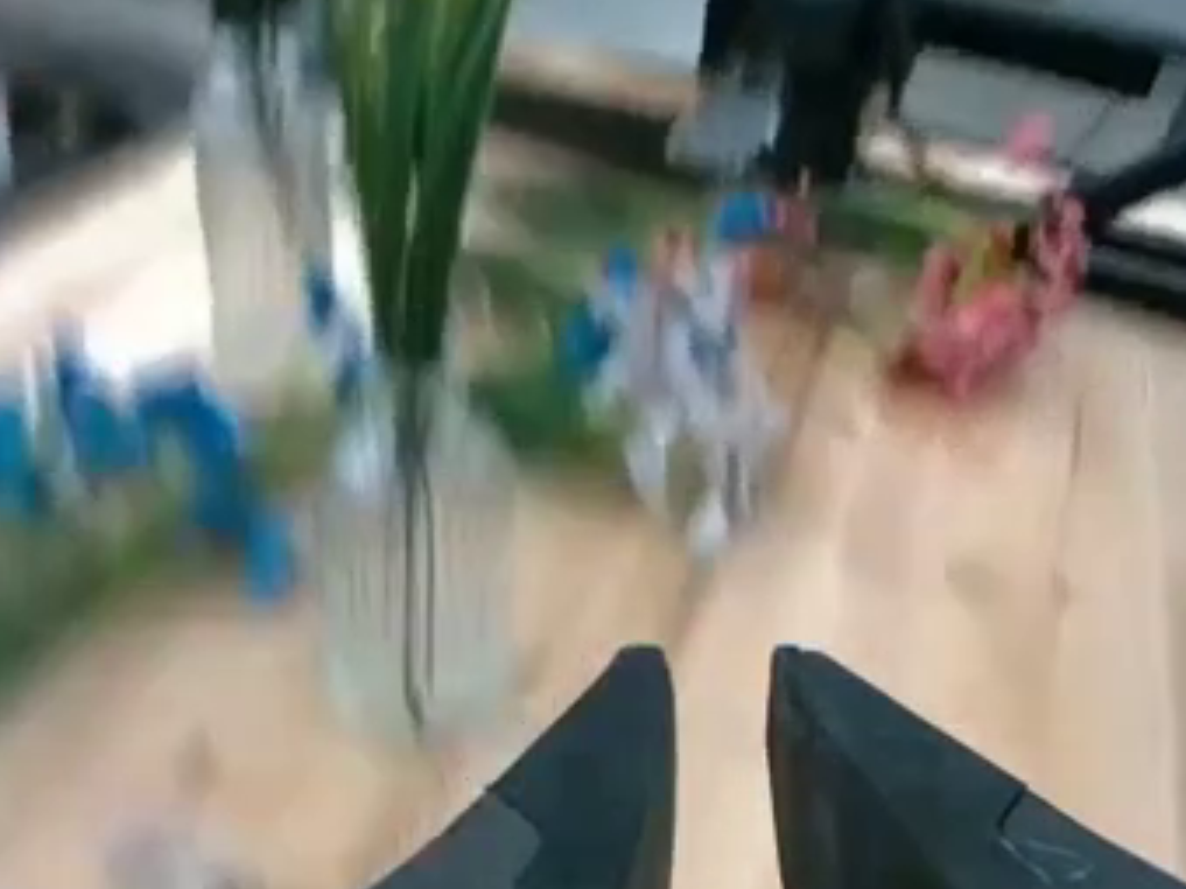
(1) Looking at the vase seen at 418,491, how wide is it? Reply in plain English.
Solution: 57 millimeters
